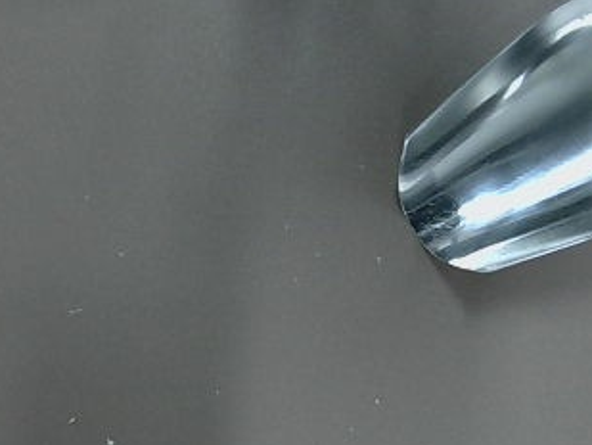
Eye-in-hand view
Q: Please compute the straight-line distance between the spot at (320,428) and the spot at (0,35). In m, please. Round it. Just the number.
A: 0.23
Q: What is the Euclidean distance between the spot at (351,233) and the spot at (6,351)? In m, please. Round it. Just the number.
A: 0.16
Q: Guess how far the spot at (474,351) is from the lens. In m, please. Round it. Just the number.
A: 0.39
Q: If I'm looking through this camera, how far away is the spot at (320,428)? In m, please. Round it. Just the number.
A: 0.38
Q: How far is the spot at (0,35) from me, looking through this camera? In m, please. Round it. Just the number.
A: 0.41
Q: Work out how far the spot at (322,140) is from the camera's viewpoint. In m, please. Round it. Just the number.
A: 0.40
Q: How far is the spot at (322,140) from the spot at (223,102)? In m, please. Round it. Just the number.
A: 0.05
Q: Guess how far the spot at (6,351) is from the lens. In m, please. Round it. Just the number.
A: 0.39
